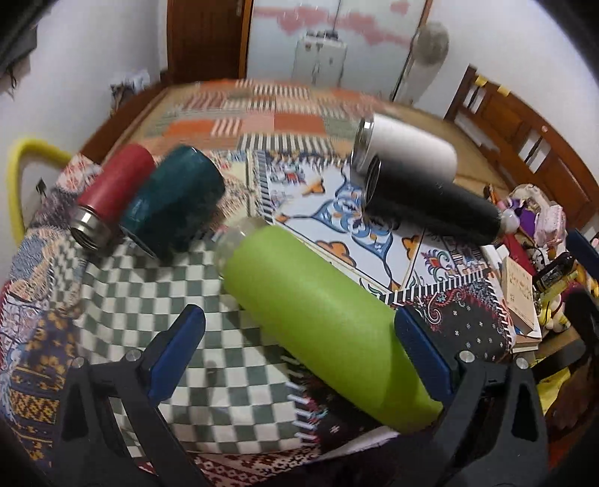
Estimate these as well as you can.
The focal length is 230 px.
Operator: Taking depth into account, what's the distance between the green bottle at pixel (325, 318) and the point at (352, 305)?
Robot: ~0.6 in
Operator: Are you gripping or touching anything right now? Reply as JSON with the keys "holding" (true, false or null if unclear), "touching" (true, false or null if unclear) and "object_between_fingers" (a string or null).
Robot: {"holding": null, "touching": null, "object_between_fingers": "lime green bottle"}
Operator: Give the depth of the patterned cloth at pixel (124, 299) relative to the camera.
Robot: ~6.0 in
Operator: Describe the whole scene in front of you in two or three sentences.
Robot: Several cylindrical bottles in different colours lie on their sides on a surface covered with a patchwork of patterned fabric, and your open gripper fingers are in the foreground. A carved wooden headboard and a pile of assorted items are on the right. In the background there are a fan, a brown wooden door and a pale surface decorated with pink hearts.
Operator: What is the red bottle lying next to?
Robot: The red bottle is lying next to a dark teal bottle on the patterned cloth.
